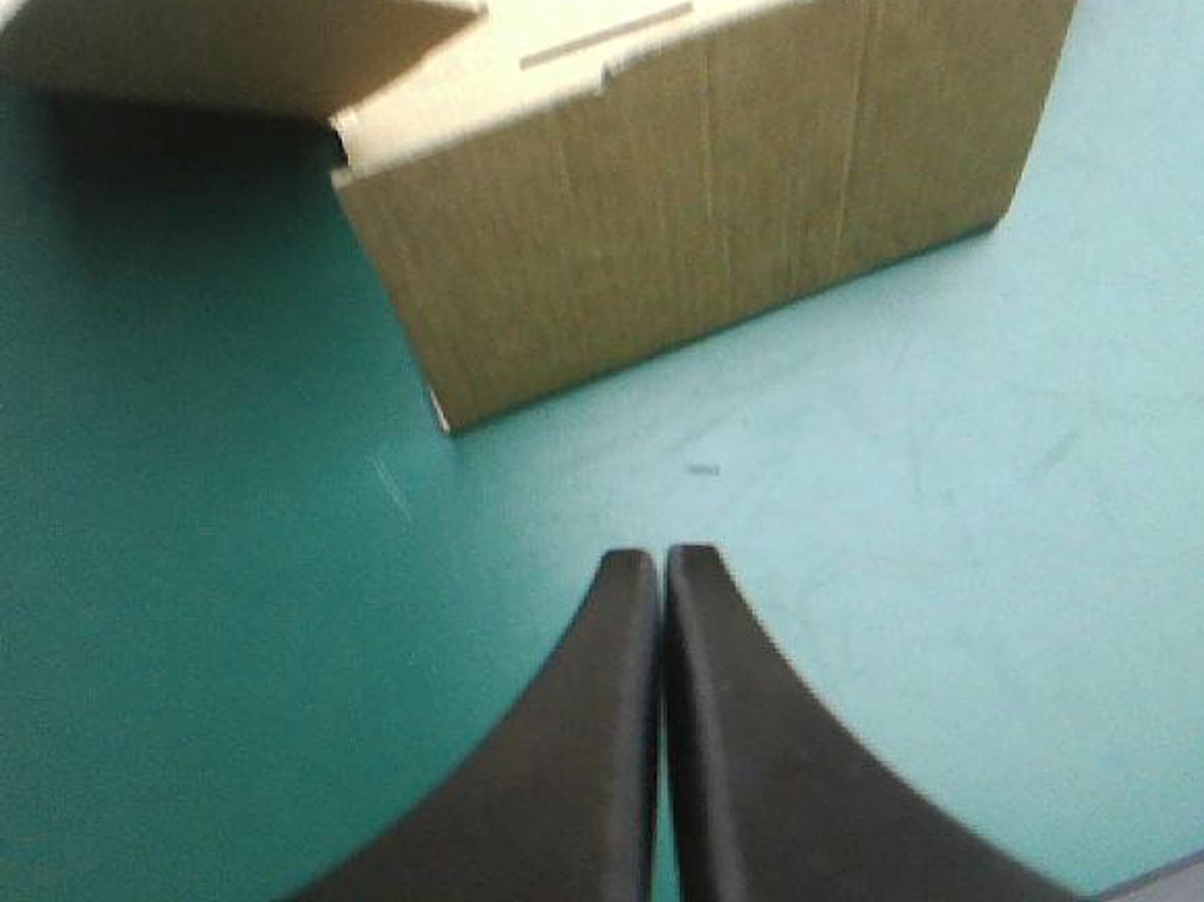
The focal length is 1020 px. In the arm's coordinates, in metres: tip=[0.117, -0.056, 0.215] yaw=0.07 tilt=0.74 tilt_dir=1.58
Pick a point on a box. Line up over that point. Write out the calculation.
Box: pixel (701, 115)
Spot straight below the gripper: (638, 694)
Error right in the image ~ 0.014 m
Error up in the image ~ 0.111 m
Image right, in the arm's axes = (cos(yaw), sin(yaw)) = (cos(0.07), sin(0.07)) = (0.998, 0.070)
Image up, in the arm's axes = (-sin(yaw), cos(yaw)) = (-0.070, 0.998)
Move = error right * image right + error up * image up = 0.014 * (0.998, 0.070) + 0.111 * (-0.070, 0.998) = (0.006, 0.112) m
New position = tip + move = (0.117, -0.056) + (0.006, 0.112) = (0.123, 0.056) m
Length of the move = sqrt(0.006**2 + 0.112**2) = 0.112 m
Lined up already (within 0.02 m)? 0.112 >= 0.02, so no
